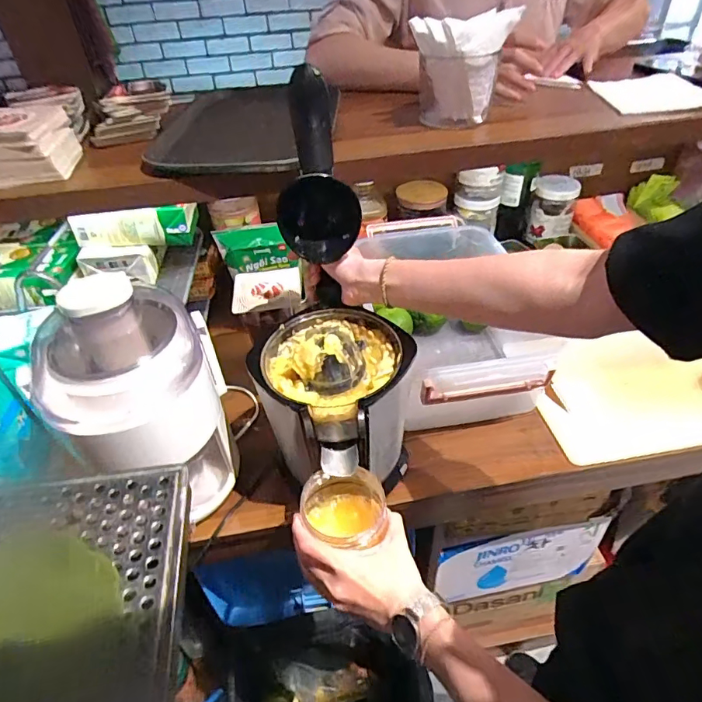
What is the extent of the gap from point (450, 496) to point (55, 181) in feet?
2.17

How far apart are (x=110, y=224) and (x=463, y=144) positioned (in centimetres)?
51.5

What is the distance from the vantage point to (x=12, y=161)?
598 millimetres

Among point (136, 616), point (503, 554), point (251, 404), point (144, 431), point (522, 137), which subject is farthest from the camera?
point (503, 554)

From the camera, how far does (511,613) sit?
1057 mm

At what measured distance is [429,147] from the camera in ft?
2.07

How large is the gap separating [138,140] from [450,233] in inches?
20.82

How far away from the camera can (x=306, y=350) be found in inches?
19.26

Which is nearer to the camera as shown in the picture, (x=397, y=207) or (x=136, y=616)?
(x=136, y=616)

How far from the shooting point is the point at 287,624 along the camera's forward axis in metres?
0.85

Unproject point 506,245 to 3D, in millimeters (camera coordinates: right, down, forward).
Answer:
(324, -221, 982)

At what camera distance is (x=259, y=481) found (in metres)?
0.67

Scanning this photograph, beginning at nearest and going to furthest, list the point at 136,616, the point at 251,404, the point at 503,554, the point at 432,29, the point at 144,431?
the point at 136,616 → the point at 144,431 → the point at 432,29 → the point at 251,404 → the point at 503,554

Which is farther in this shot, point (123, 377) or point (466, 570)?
point (466, 570)

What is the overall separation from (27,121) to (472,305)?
597mm

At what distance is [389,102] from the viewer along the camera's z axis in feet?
2.58

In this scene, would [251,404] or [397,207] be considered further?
[397,207]

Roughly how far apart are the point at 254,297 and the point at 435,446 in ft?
1.12

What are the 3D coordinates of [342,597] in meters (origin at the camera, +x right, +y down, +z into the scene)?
(-0.007, 0.225, 0.430)

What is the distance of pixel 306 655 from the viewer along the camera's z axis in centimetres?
90.5

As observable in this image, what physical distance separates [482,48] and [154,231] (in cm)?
51.7

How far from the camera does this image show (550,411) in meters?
0.68

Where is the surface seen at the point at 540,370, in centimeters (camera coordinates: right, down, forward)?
(23.8, 2.4, 59.4)
